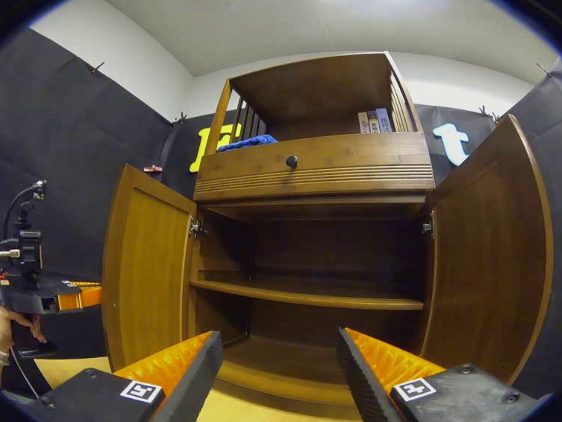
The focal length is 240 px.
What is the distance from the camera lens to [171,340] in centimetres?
43.7

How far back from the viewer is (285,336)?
755mm

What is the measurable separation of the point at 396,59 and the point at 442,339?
6.981 ft

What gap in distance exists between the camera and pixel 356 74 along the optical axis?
2.259ft

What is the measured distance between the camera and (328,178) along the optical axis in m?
0.466

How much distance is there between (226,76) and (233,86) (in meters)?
1.383

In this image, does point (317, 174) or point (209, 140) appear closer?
point (317, 174)

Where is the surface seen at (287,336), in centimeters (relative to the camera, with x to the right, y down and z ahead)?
(2.5, 51.2, 75.4)

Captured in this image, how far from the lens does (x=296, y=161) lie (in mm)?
493

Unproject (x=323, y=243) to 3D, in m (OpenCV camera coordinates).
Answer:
(0.146, 0.125, 0.808)

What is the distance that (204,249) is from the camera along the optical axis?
62.2 centimetres

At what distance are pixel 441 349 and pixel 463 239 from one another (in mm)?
192

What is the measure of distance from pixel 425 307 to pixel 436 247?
0.128m

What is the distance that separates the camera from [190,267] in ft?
1.802

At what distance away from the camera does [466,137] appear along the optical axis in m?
0.853

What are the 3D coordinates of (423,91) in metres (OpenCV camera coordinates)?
(0.962, -0.942, 1.215)

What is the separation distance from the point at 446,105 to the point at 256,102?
115.8cm

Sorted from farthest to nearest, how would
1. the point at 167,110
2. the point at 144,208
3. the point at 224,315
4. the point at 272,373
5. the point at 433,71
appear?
the point at 167,110
the point at 433,71
the point at 224,315
the point at 272,373
the point at 144,208

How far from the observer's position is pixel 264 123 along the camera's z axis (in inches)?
40.89

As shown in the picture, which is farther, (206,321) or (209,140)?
(209,140)

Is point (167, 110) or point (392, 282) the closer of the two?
point (392, 282)

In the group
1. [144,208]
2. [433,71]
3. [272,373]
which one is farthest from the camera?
[433,71]

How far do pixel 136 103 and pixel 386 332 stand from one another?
1.686 metres
